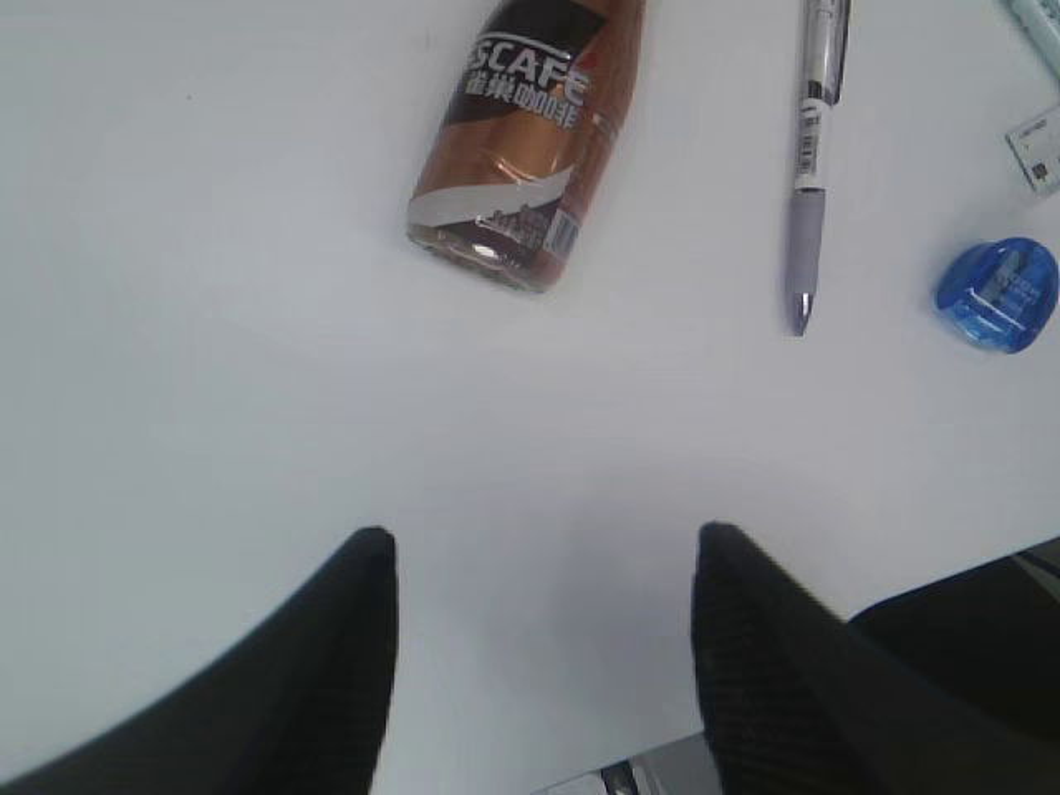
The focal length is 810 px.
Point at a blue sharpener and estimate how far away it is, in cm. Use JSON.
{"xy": [1001, 292], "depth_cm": 30.7}
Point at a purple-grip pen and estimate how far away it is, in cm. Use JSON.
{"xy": [809, 166], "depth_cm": 30.9}
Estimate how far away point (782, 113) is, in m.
0.317
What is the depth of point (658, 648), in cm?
32.1
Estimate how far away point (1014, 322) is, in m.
0.307
